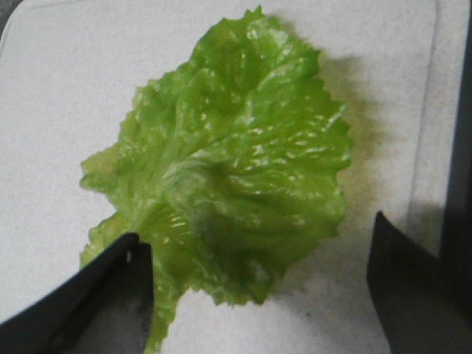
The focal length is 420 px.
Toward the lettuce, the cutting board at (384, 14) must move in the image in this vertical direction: down.
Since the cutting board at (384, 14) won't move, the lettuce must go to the right in the image to meet it.
